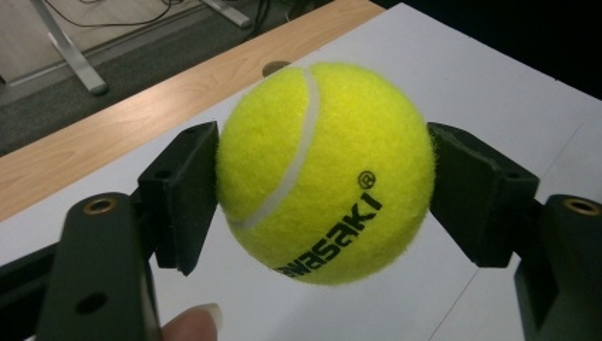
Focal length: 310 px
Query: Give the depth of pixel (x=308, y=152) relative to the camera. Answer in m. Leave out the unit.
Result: 0.080
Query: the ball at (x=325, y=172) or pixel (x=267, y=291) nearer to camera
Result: ball at (x=325, y=172)
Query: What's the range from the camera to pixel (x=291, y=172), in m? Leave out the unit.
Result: 0.081
